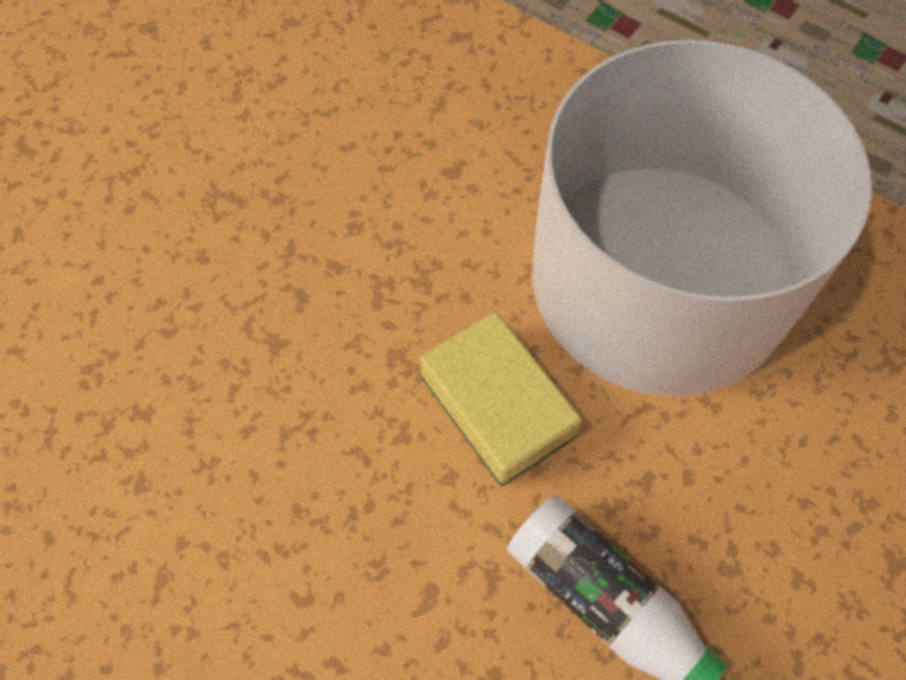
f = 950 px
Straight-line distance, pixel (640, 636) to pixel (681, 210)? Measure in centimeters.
around 30 centimeters
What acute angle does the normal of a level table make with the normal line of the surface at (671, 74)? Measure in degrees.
around 90 degrees
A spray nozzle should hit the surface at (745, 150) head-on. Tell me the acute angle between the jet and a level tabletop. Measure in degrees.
around 1 degree
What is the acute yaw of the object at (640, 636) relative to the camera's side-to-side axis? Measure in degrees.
around 44 degrees
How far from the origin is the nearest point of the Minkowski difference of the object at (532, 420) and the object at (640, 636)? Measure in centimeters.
around 3 centimeters
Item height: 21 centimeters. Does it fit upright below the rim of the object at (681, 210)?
no
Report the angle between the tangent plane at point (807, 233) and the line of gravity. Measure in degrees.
around 2 degrees
